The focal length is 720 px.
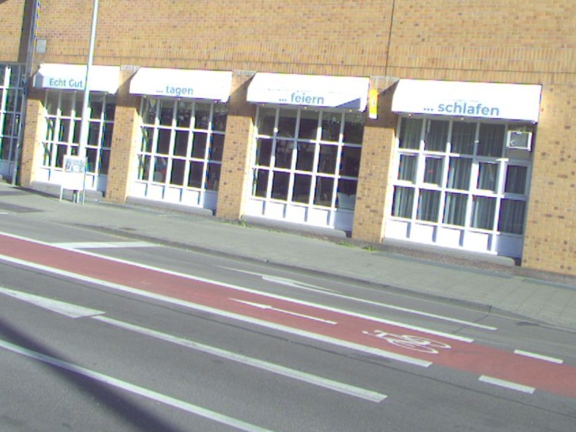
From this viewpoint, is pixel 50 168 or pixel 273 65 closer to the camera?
pixel 273 65

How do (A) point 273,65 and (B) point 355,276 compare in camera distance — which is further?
(A) point 273,65

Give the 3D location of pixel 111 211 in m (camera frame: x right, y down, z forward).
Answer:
(-4.66, -0.11, 18.73)

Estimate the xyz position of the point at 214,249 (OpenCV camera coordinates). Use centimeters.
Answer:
(-147, 63, 1417)

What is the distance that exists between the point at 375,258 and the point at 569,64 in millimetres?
5672

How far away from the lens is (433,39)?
17052 millimetres

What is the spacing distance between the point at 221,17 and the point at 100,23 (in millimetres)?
4286

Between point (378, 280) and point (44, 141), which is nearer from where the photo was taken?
point (378, 280)

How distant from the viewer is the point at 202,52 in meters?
19.7

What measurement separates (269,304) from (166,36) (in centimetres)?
1280

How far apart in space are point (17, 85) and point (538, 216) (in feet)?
53.7

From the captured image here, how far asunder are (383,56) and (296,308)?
969 cm

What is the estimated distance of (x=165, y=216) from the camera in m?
19.3

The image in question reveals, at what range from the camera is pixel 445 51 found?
17.0 meters

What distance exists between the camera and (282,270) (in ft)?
44.0

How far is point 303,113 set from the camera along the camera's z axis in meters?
19.1

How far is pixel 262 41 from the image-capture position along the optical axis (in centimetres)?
1894

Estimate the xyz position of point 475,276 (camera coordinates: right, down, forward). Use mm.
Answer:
(3717, 1161, 15085)

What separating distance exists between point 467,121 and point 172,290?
32.9 feet

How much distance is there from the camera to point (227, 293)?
9.72 m

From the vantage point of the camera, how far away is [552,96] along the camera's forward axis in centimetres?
1599

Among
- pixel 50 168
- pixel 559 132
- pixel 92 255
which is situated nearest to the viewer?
pixel 92 255

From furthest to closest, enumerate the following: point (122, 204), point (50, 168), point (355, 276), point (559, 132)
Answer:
point (50, 168) → point (122, 204) → point (559, 132) → point (355, 276)
